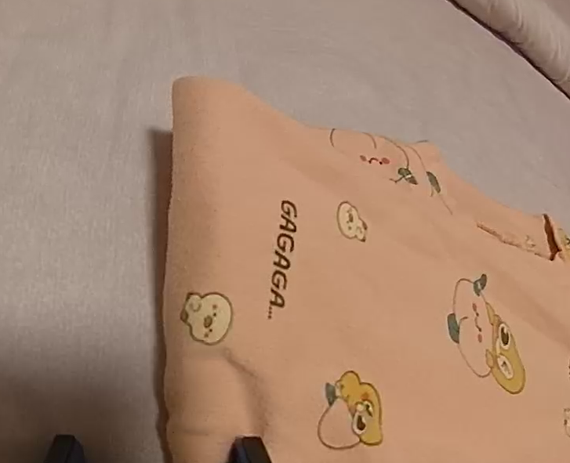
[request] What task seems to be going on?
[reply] folding or handling clothing
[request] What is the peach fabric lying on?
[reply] a plain greyish sheet
[request] How far is the peach pajama seen at [393, 330] from me, looking through this camera?
[reply] about 14.9 centimetres
[request] Range to the spot at [219, 141]?
[reply] about 13.2 centimetres
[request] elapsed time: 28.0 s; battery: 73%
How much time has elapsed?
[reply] 28.0 s
[request] Tell me which of the spot at [103, 405] and the spot at [462, 416] sits nearer to the lens.
[reply] the spot at [103, 405]
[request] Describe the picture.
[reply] A peach-coloured cloth item printed with cartoon characters and the text "GAGAGA..." lies on a plain greyish sheet, with dark gripper tips at the bottom edge.
